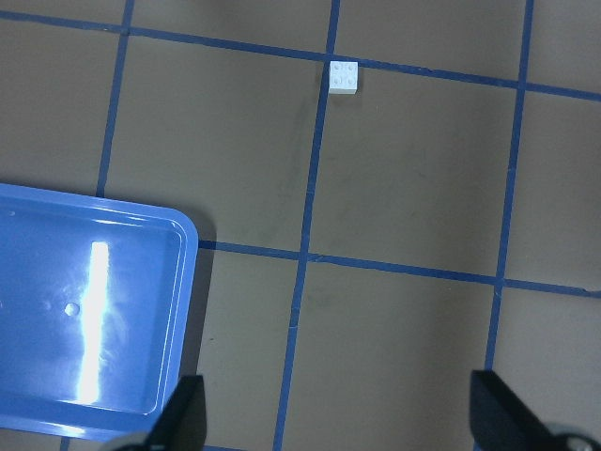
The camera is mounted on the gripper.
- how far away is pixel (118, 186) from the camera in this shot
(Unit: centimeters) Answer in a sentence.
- The depth at pixel (118, 186) is 51.4 cm.
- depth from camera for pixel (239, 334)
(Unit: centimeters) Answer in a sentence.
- The image puts pixel (239, 334) at a depth of 51.5 cm.
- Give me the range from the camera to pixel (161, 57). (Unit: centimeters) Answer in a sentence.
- From where the picture was taken, pixel (161, 57) is about 51.7 cm away.
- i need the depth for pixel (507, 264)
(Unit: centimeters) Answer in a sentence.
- Pixel (507, 264) is at a depth of 52.6 cm.
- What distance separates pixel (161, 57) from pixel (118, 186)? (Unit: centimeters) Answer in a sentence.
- The distance of pixel (161, 57) from pixel (118, 186) is about 16.0 cm.
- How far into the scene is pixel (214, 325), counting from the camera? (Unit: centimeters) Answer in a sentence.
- From where the picture was taken, pixel (214, 325) is about 51.4 cm away.
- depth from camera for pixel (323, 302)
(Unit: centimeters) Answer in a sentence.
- Relative to the camera, pixel (323, 302) sits at a depth of 51.8 cm.
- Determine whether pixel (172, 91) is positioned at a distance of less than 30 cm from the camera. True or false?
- false
